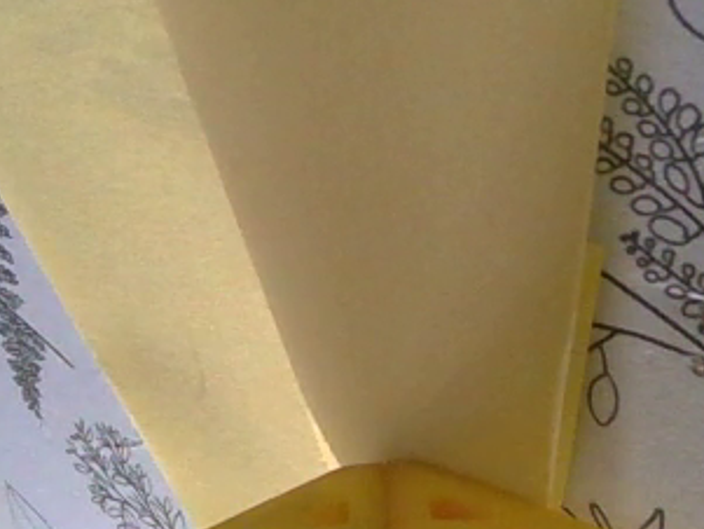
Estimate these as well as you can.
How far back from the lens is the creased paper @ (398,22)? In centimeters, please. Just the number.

7.3

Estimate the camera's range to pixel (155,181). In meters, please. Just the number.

0.101

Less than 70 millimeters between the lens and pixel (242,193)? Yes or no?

No.

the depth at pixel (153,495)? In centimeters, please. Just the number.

12.7

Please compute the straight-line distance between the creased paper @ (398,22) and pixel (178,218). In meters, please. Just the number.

0.039

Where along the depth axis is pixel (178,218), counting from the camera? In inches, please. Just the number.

4.0

